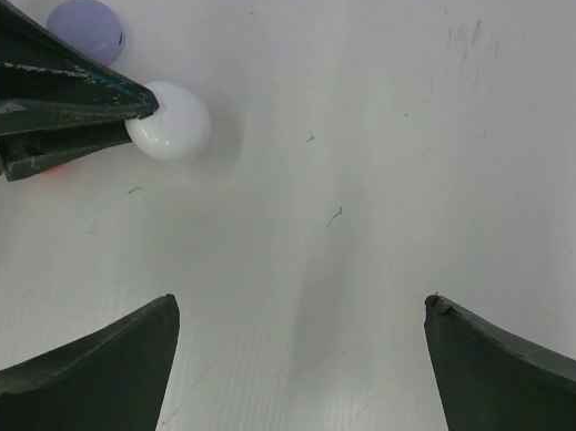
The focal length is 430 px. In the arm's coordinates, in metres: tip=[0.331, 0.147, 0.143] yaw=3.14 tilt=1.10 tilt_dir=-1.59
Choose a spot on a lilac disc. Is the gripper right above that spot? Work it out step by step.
Lilac disc: at (86, 23)
Where the gripper would land: (296, 324)
Offset right in the image ~ -0.142 m
Offset up in the image ~ 0.199 m
Image right, in the arm's axes = (cos(yaw), sin(yaw)) = (cos(3.14), sin(3.14)) = (-1.000, 0.002)
Image up, in the arm's axes = (-sin(yaw), cos(yaw)) = (-0.002, -1.000)
Move = offset right * image right + offset up * image up = -0.142 * (-1.000, 0.002) + 0.199 * (-0.002, -1.000) = (0.142, -0.199) m
New position = tip + move = (0.331, 0.147) + (0.142, -0.199) = (0.473, -0.052) m
Length of the move = sqrt(0.142**2 + (-0.199)**2) = 0.244 m
Lined up (within 0.02 m)? 0.244 >= 0.02, so no
